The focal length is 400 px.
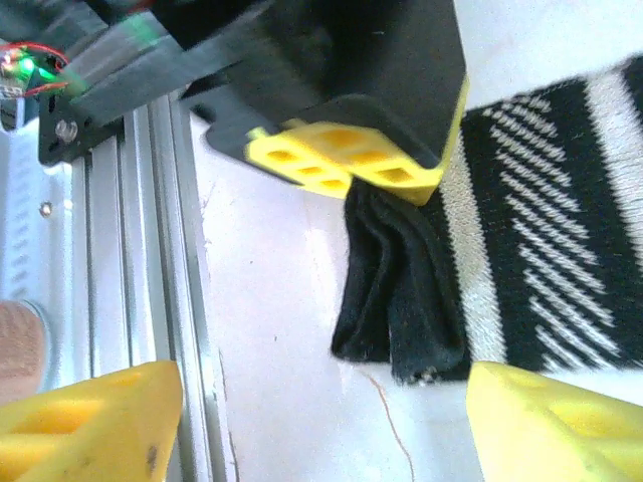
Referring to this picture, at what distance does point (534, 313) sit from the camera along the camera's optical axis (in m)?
0.12

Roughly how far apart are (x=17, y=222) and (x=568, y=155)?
0.32 metres

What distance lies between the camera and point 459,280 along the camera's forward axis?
0.427 feet

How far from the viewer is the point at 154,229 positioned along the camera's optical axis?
0.20 m

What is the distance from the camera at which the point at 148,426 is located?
0.08 meters

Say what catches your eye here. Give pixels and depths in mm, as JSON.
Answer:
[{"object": "rail", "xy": [151, 261], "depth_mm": 198}]

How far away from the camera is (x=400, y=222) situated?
0.12 metres

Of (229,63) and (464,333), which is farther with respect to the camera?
(464,333)

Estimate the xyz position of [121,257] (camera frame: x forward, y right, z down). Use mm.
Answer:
(210, -106, 9)

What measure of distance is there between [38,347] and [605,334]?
25.1 centimetres

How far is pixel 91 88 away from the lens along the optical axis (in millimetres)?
88

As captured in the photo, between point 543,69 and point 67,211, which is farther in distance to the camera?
point 67,211

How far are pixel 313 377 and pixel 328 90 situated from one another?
0.348 ft

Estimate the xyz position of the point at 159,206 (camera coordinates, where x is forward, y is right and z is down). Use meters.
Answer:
(0.205, -0.084, -0.018)

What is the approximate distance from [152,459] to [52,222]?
0.727 ft

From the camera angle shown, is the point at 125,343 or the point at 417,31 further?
the point at 125,343

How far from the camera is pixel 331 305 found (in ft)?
0.49

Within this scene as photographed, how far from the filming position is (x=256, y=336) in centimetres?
16.1
